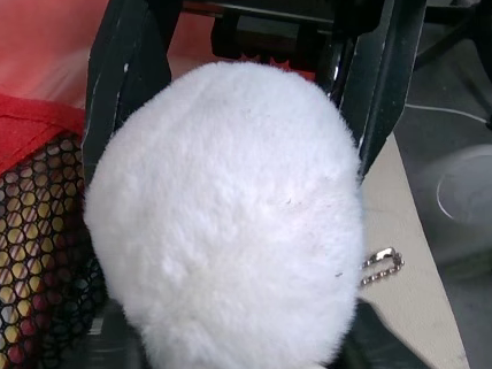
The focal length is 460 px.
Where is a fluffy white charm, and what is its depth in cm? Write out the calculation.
Position in the image: (225, 207)
Edge pixels: (104, 273), (358, 274)
Size in the image = sqrt((358 - 104)**2 + (274 - 273)**2) = 254 px
True size ~ 3.9 cm
Depth = focal length * true size / size in the image = 460 * 3.9 / 254 = 7.1 cm
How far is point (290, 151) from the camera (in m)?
0.069
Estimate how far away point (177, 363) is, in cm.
6.6
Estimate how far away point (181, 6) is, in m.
0.124
